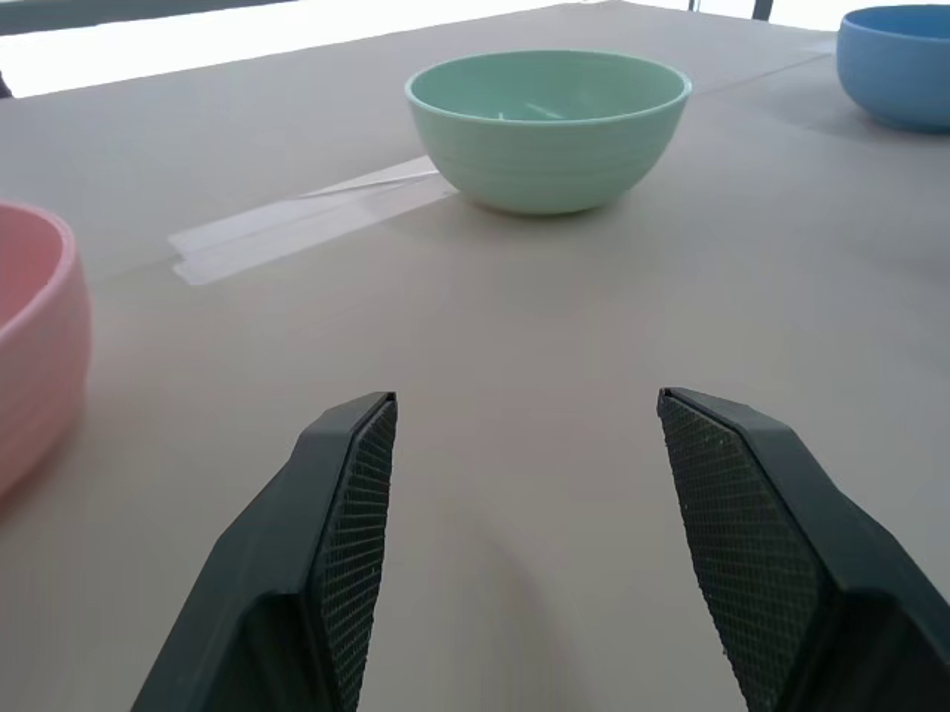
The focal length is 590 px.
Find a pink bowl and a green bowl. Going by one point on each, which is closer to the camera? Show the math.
Pink bowl: at (45, 297), depth ≈ 15.0 cm
Green bowl: at (595, 125), depth ≈ 25.3 cm
Compare the depths: 15.0 < 25.3
Answer: pink bowl
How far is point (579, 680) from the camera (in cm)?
11.9
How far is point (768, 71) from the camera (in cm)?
54.0
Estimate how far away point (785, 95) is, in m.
0.476
